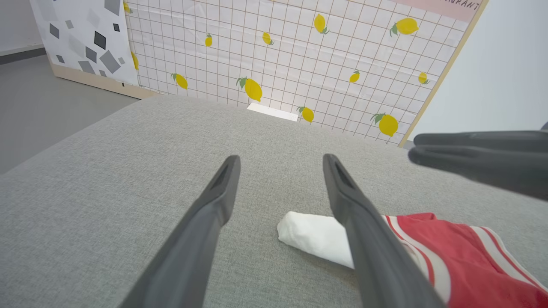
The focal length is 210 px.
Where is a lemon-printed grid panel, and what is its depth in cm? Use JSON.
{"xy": [299, 51], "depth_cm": 79.1}
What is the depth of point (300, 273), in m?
0.17
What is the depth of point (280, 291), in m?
0.16
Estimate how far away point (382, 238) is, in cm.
6.3
